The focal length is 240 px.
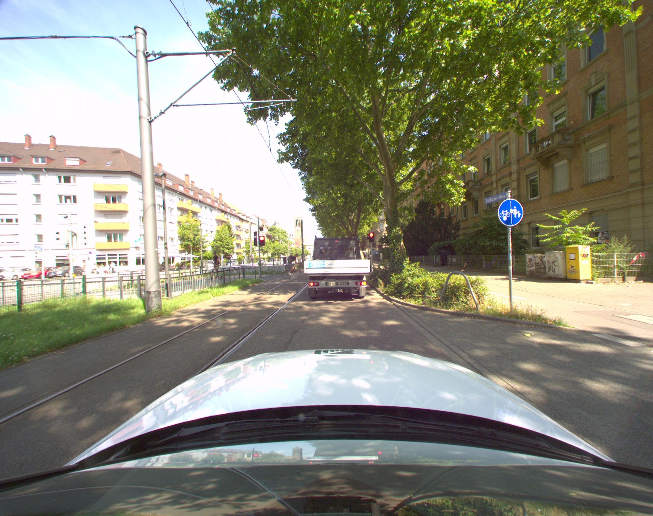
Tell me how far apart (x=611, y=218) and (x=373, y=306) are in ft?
51.9

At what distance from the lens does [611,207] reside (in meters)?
13.3

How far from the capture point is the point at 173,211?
48.1m

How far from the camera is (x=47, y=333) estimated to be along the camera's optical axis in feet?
15.6

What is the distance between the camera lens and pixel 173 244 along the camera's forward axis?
4793 cm

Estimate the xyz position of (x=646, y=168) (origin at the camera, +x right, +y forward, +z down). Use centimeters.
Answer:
(1518, 1177, -418)

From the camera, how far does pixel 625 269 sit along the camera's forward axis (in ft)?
32.5

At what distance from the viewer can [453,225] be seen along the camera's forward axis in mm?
26721

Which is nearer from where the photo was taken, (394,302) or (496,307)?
(496,307)

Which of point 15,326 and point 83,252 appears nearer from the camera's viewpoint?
point 15,326

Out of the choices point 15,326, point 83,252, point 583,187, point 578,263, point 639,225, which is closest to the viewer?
point 15,326

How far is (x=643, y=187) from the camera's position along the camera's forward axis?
463 inches

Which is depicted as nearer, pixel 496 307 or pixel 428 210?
pixel 496 307

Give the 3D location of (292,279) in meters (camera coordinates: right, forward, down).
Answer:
(-2.69, 16.87, 1.55)

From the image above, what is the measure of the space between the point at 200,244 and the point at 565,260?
41.5 metres

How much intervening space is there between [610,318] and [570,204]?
15.2 metres

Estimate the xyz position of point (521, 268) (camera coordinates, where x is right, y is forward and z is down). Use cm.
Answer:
(958, 1227, 61)

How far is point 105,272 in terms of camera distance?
33.0 metres

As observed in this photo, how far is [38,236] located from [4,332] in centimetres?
4764

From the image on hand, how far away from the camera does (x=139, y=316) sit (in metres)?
6.33

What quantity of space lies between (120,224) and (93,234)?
431 centimetres

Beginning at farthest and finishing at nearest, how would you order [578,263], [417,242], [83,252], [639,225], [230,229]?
[230,229] → [83,252] → [417,242] → [639,225] → [578,263]

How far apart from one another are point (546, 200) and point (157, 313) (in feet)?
77.0
